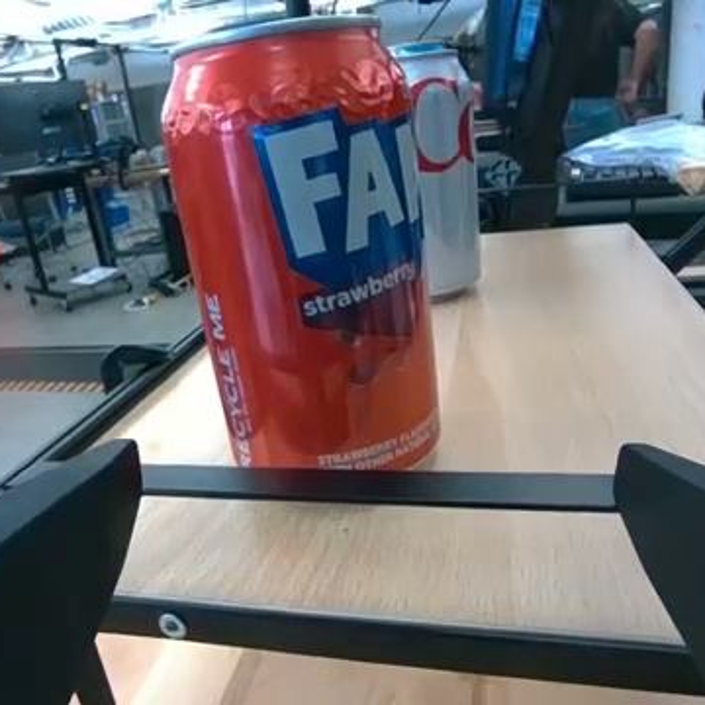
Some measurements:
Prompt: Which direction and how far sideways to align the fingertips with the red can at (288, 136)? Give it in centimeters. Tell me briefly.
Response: About 1.9 cm to the left, I think.

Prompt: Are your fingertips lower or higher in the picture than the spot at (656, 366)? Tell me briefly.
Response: In the picture, the fingertips appear lower than the spot at (656, 366).

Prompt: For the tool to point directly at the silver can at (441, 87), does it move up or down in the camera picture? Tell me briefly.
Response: Up, in the camera frame.

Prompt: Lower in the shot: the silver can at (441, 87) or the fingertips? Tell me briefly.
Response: In the shot, the fingertips appear lower than the silver can at (441, 87).

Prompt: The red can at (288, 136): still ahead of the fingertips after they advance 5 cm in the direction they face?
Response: yes

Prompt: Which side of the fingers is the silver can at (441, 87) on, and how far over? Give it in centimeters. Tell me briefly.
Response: Should be 5.1 cm to the right.

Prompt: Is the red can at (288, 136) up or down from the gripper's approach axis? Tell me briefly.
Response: Move up.

